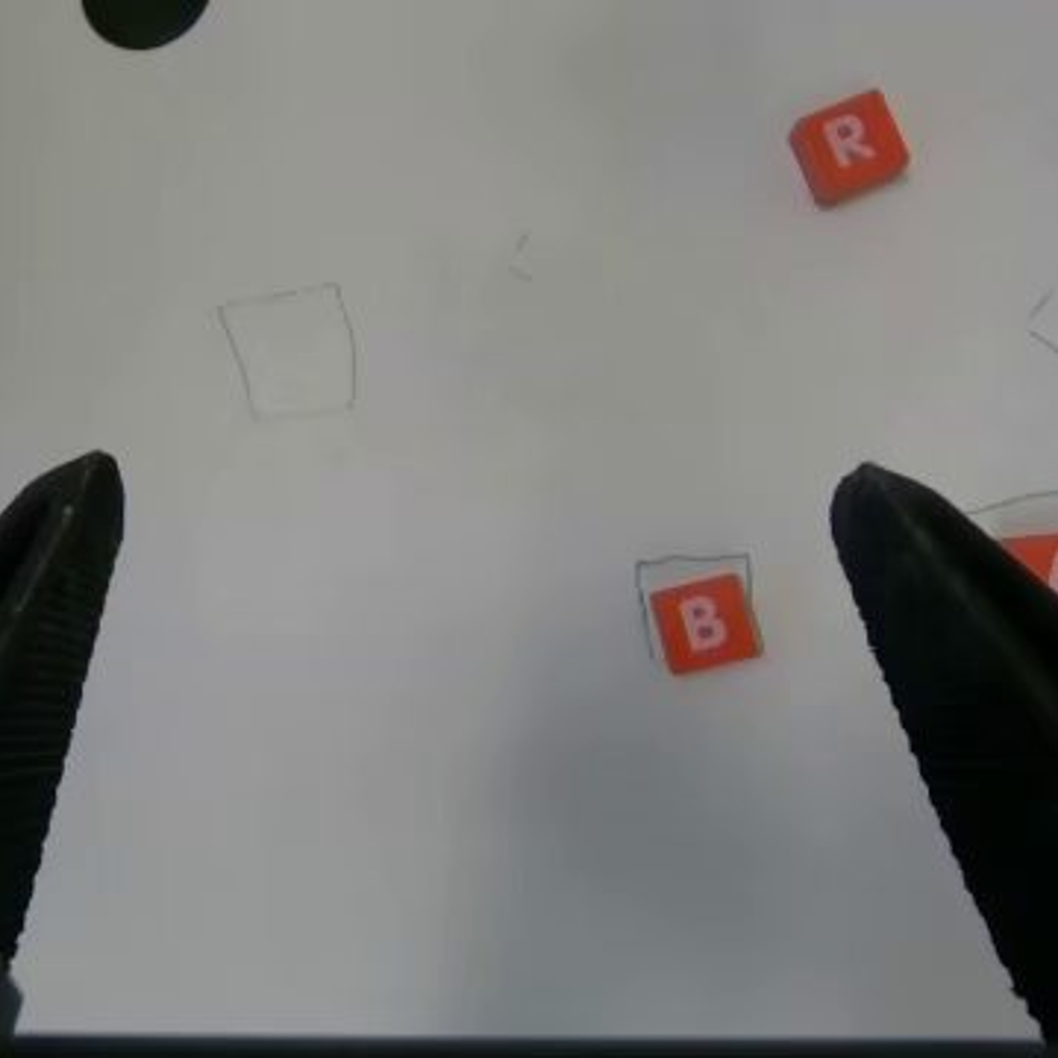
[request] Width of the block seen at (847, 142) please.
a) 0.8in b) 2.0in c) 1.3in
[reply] c) 1.3in
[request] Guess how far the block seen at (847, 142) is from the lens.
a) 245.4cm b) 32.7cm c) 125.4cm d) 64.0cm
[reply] b) 32.7cm
